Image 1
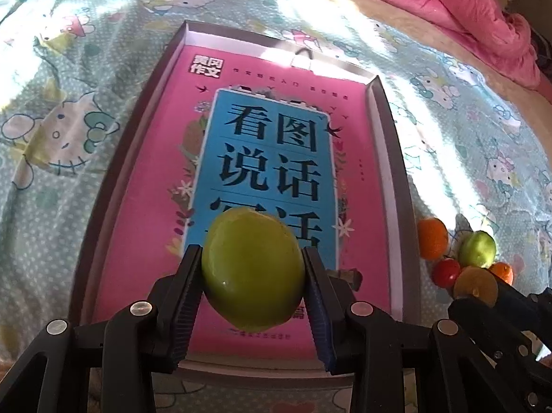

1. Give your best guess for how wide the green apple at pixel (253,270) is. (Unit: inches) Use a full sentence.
For the green apple at pixel (253,270), the width is 1.4 in.
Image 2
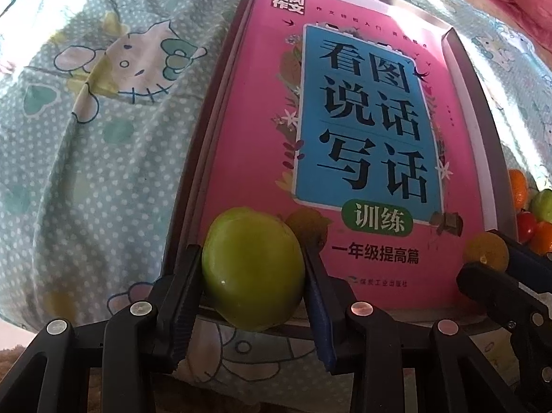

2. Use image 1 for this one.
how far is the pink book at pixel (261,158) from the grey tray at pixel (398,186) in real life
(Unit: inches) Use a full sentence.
Taking depth into account, the grey tray at pixel (398,186) and the pink book at pixel (261,158) are 4.8 in apart.
